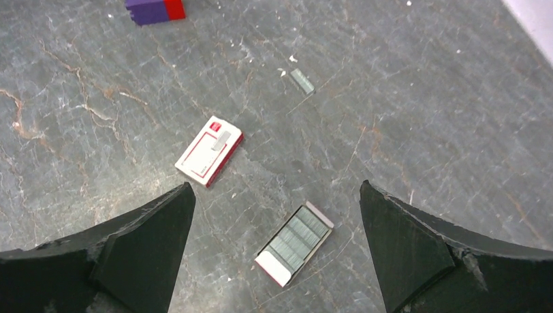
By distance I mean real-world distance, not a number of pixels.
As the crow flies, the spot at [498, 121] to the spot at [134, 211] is 0.429 metres.
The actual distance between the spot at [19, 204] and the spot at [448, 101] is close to 0.485 metres.
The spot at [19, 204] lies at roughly 0.278 metres from the camera.
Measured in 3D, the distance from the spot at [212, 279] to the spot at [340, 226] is 0.136 metres.
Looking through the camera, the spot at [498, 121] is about 0.368 metres away.
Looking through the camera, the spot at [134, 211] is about 0.105 metres away.
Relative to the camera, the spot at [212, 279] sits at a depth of 0.276 metres.
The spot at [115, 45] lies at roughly 0.344 metres from the camera.
